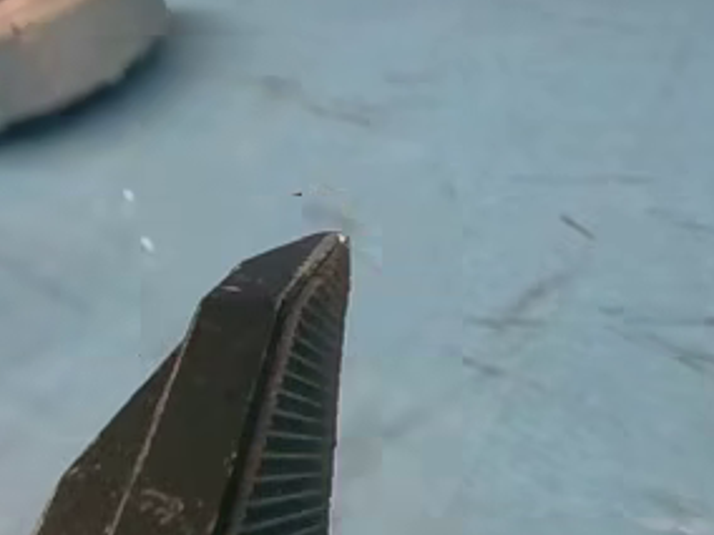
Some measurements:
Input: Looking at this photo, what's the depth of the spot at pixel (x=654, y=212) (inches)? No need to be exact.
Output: Around 8 in.
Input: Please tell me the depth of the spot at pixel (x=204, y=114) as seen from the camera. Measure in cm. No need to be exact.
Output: 28 cm, roughly.
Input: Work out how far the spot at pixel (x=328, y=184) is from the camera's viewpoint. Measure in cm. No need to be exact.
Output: Roughly 25 cm from the viewpoint.
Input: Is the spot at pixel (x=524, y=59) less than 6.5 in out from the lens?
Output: No
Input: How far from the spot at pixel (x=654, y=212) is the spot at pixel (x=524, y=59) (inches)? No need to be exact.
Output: Around 3 in, point to point.
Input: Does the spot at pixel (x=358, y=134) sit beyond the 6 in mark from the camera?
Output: Yes
